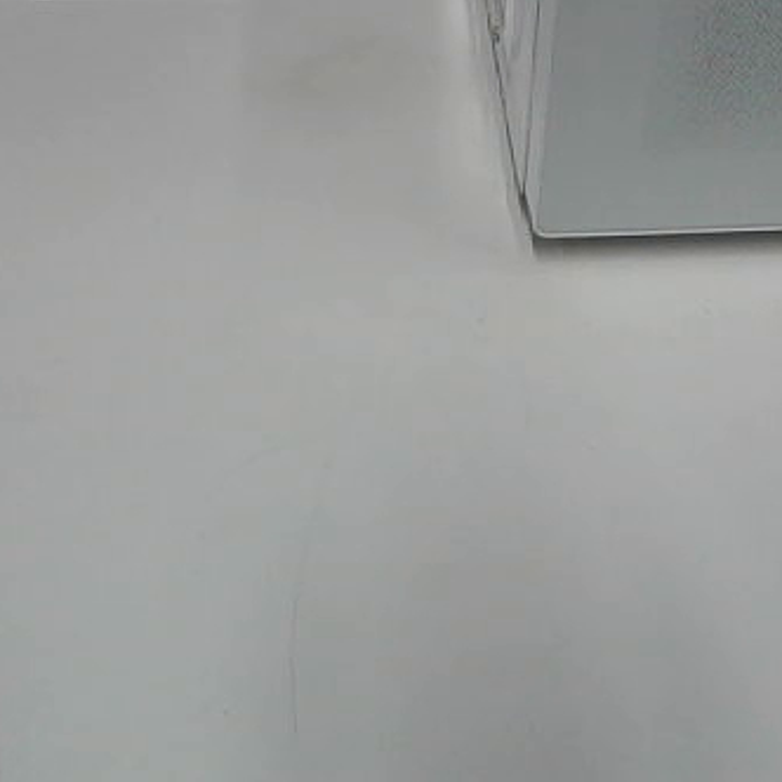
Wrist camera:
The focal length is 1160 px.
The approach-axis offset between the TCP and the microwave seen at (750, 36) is 15 in.
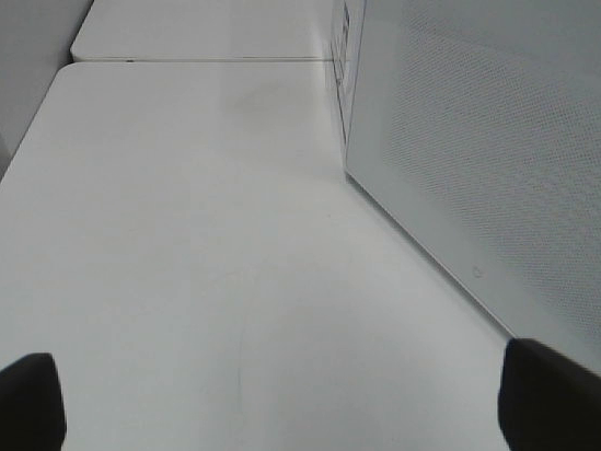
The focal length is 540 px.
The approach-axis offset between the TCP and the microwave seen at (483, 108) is 10 in.
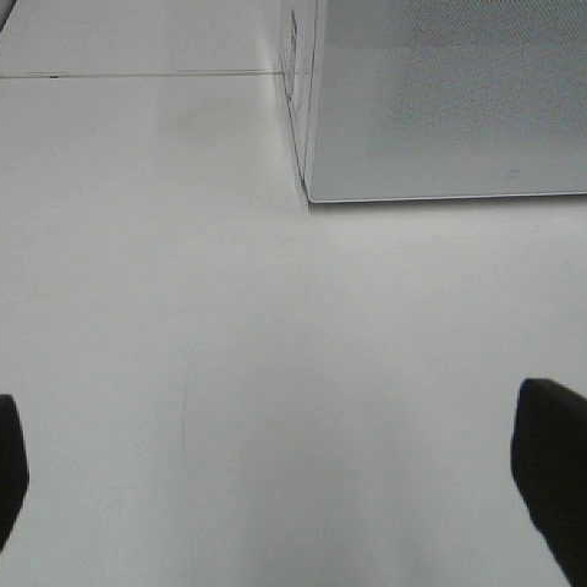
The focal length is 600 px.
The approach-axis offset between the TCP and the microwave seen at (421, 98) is 15 in.
